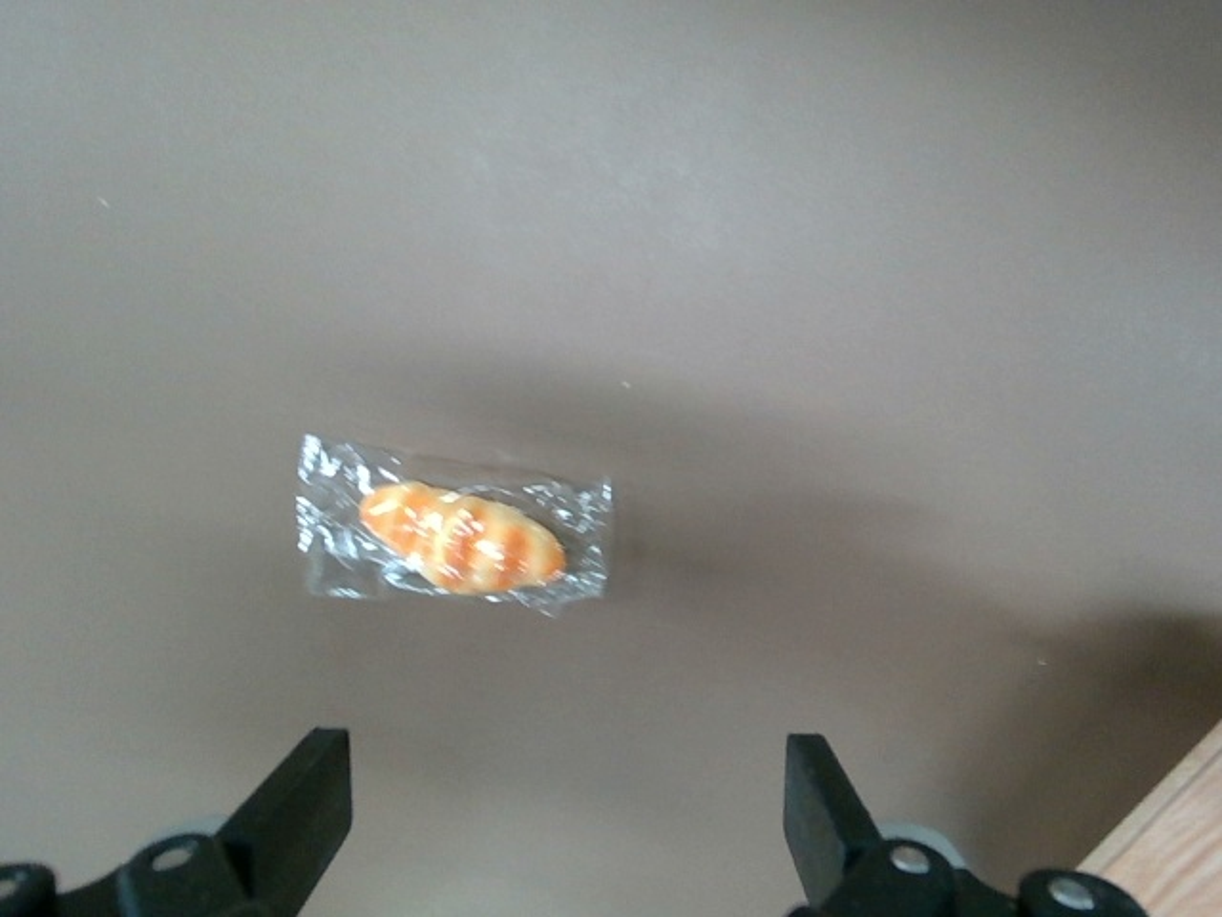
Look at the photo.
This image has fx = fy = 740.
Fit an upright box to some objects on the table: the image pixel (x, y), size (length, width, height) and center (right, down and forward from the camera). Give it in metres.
plastic wrapped bread: [375, 522], [0.207, 0.102, 0.038], [-0.105, 0.051, 0.478] m

